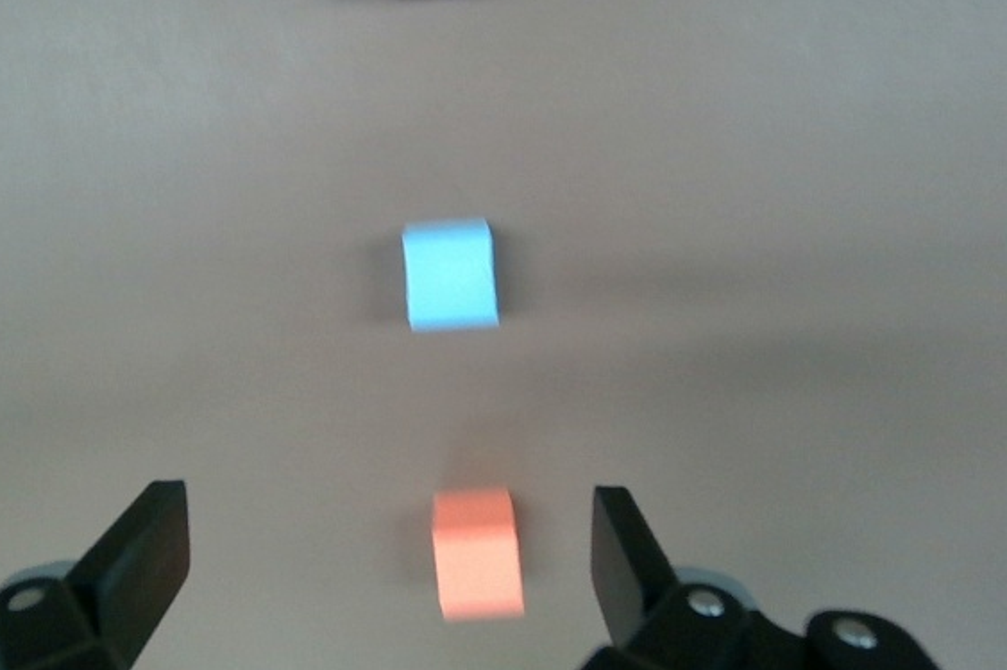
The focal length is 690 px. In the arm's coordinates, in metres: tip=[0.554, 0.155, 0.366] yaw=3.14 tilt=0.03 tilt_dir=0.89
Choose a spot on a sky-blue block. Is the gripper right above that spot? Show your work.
Sky-blue block: pixel (451, 295)
Spot straight below the gripper: (431, 272)
Gap right in the picture ≈ 0.014 m
Gap up in the picture ≈ -0.016 m
Picture right, in the arm's axes = (cos(yaw), sin(yaw)) = (cos(3.14), sin(3.14)) = (-1.000, 0.002)
Picture up, in the arm's axes = (-sin(yaw), cos(yaw)) = (-0.002, -1.000)
Move = gap right × picture right + gap up × picture up = 0.014 × (-1.000, 0.002) + (-0.016) × (-0.002, -1.000) = (-0.014, 0.016) m
Target = tip + move = (0.554, 0.155) + (-0.014, 0.016) = (0.540, 0.171) m
Distance to move = √((-0.014)² + 0.016²) = 0.021 m
Lined up (within 0.02 m)? 0.021 ≥ 0.02, so no
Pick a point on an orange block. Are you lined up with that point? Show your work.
Orange block: pixel (476, 531)
Spot straight below the gripper: (431, 272)
Gap right in the picture ≈ 0.030 m
Gap up in the picture ≈ -0.196 m
Picture right, in the arm's axes = (cos(yaw), sin(yaw)) = (cos(3.14), sin(3.14)) = (-1.000, 0.002)
Picture up, in the arm's axes = (-sin(yaw), cos(yaw)) = (-0.002, -1.000)
Move = gap right × picture right + gap up × picture up = 0.030 × (-1.000, 0.002) + (-0.196) × (-0.002, -1.000) = (-0.030, 0.196) m
Target = tip + move = (0.554, 0.155) + (-0.030, 0.196) = (0.524, 0.351) m
Distance to move = √((-0.030)² + 0.196²) = 0.198 m
Lined up (within 0.02 m)? 0.198 ≥ 0.02, so no
